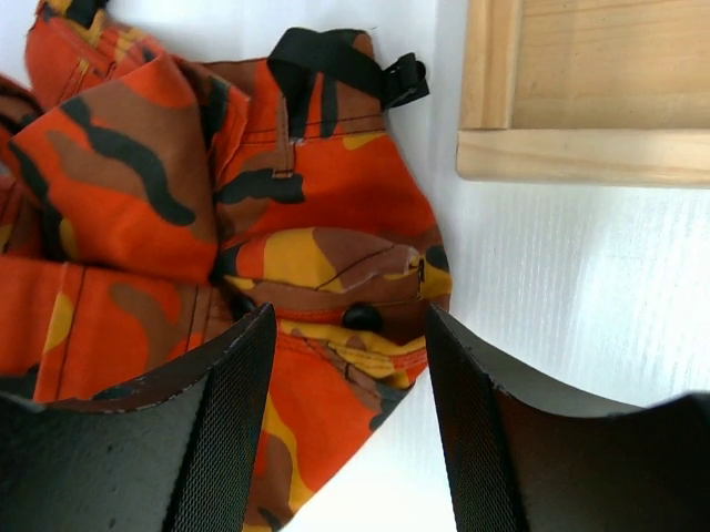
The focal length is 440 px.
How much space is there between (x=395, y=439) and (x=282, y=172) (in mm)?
154

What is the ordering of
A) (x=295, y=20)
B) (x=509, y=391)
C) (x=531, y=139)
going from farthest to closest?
(x=295, y=20) → (x=531, y=139) → (x=509, y=391)

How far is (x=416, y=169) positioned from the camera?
0.208m

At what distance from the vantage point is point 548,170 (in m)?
0.142

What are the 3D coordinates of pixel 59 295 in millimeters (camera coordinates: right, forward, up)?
(-123, 179, -12)

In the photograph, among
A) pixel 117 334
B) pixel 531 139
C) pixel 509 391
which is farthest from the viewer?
pixel 117 334

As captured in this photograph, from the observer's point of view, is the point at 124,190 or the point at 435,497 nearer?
the point at 124,190

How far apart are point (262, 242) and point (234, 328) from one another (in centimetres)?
10.3

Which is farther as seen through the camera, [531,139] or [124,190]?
[124,190]

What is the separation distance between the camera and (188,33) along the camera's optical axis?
0.242 m

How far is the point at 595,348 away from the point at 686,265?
0.049m

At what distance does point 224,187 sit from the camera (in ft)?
0.781

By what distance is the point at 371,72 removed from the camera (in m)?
0.197

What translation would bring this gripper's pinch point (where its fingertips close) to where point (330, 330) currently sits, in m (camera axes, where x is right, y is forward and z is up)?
(-0.010, 0.057, -0.013)

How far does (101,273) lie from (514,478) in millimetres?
186

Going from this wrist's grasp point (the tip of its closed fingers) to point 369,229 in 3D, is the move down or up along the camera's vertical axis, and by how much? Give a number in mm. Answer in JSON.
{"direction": "up", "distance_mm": 36}

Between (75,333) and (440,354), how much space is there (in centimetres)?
15.4

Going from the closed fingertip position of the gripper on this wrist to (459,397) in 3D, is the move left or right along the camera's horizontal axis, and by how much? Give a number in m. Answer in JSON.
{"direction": "right", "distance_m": 0.027}

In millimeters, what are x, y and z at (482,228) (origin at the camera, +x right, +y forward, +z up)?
(58, 201, 17)

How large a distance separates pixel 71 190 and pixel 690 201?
267mm

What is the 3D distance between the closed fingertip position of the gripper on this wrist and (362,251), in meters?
0.050

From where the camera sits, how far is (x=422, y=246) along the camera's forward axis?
0.205m

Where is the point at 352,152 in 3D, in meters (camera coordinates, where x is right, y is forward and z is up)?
(-0.002, 0.207, 0.054)

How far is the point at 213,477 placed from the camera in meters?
0.086

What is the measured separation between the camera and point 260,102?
0.744 feet

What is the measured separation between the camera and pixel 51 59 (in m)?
0.250
